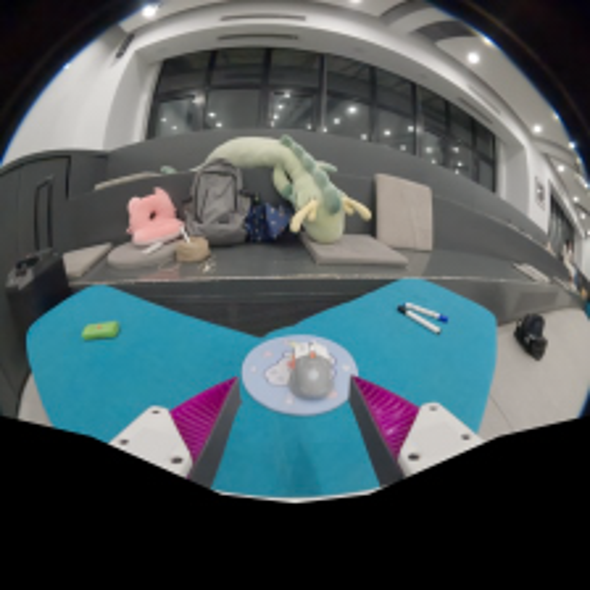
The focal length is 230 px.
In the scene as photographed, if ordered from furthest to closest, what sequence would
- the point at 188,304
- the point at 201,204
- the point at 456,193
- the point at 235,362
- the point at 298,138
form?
the point at 456,193 > the point at 298,138 > the point at 201,204 > the point at 188,304 > the point at 235,362

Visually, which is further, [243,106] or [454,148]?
[454,148]

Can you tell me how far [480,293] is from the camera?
1.018 m

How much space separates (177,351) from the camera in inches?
15.79

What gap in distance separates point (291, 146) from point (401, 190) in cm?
74.9

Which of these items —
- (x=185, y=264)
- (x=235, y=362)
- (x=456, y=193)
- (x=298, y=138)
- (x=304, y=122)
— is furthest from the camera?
(x=304, y=122)

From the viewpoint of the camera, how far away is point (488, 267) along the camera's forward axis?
4.124ft

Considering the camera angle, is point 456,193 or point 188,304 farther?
point 456,193

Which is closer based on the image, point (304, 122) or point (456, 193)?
point (456, 193)

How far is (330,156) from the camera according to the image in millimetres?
1648

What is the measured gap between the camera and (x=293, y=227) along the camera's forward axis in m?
0.915

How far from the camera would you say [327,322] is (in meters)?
0.539

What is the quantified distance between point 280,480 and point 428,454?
225 millimetres

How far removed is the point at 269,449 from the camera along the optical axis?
0.248 meters

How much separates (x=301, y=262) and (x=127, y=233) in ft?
3.516

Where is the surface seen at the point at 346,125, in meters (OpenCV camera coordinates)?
(0.647, -2.142, 2.285)

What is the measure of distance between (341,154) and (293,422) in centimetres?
195.8

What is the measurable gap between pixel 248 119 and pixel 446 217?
7.759ft

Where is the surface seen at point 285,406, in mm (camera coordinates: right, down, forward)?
(-14, 165, 310)

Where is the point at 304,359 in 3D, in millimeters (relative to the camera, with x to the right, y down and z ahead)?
(14, 103, 355)

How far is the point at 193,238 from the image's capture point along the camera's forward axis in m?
0.915

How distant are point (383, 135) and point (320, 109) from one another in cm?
93.0

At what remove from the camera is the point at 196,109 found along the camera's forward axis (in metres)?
1.890
